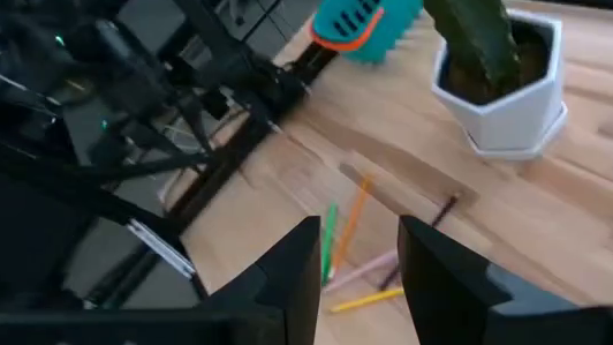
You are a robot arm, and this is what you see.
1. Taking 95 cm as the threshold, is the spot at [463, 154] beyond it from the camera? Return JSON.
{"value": false}
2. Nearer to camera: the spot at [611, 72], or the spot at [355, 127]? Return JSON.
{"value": "spot at [611, 72]"}
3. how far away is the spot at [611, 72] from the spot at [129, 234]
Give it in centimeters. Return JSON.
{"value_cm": 88.1}
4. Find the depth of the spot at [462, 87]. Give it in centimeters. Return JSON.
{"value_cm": 42.3}
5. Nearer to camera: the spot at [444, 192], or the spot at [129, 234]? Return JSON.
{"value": "spot at [444, 192]"}
